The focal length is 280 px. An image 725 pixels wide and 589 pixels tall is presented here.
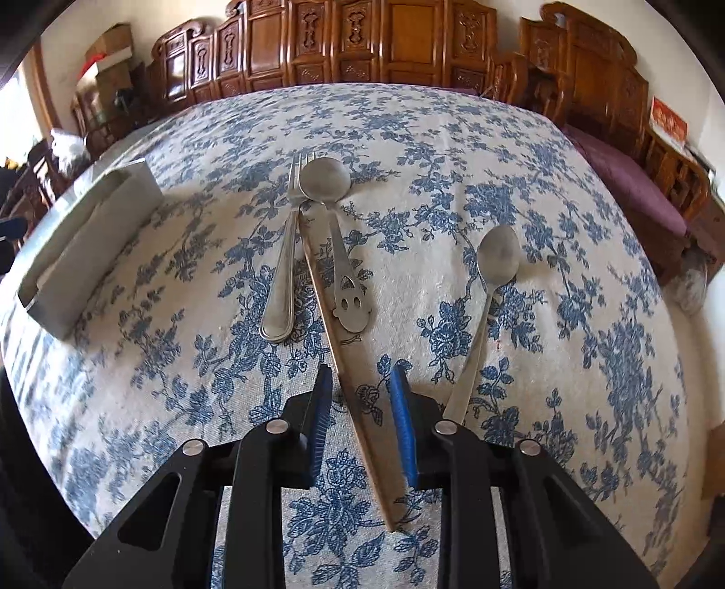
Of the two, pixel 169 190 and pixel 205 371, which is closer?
pixel 205 371

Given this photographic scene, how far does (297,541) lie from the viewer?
8.7cm

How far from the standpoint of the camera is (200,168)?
0.277 meters

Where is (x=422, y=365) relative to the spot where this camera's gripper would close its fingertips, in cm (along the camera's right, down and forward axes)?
(2.9, -0.7, 0.4)

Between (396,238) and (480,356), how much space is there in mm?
95

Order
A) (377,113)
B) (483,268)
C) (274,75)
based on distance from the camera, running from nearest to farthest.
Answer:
1. (483,268)
2. (377,113)
3. (274,75)

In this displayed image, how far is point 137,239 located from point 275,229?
163 mm

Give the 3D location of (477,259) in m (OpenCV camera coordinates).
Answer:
(0.074, -0.029, 0.165)

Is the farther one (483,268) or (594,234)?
(594,234)

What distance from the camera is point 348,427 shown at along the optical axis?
4.63 inches

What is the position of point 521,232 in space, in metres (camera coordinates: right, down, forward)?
(0.125, -0.057, 0.187)

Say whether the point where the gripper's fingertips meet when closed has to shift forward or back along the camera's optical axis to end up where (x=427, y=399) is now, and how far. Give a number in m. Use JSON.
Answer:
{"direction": "back", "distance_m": 0.033}

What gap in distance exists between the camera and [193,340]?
0.476 feet

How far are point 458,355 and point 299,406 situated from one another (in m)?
0.084

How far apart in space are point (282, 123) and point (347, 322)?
352mm

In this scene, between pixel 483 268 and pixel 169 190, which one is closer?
pixel 483 268

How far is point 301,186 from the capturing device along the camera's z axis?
210mm

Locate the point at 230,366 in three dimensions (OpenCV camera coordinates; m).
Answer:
(-0.070, 0.032, 0.136)

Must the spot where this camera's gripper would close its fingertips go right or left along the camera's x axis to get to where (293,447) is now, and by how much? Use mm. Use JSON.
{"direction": "left", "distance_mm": 20}

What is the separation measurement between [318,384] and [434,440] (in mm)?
51

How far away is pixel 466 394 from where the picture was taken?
4.86 inches

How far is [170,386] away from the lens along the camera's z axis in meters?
0.129

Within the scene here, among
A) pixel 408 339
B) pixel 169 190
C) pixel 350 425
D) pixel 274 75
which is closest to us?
pixel 350 425

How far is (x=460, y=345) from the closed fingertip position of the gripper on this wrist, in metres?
0.054

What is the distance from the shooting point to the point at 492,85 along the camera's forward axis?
2.319 feet

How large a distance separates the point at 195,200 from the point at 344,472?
0.898 feet

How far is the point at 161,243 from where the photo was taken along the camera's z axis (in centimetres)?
20.0
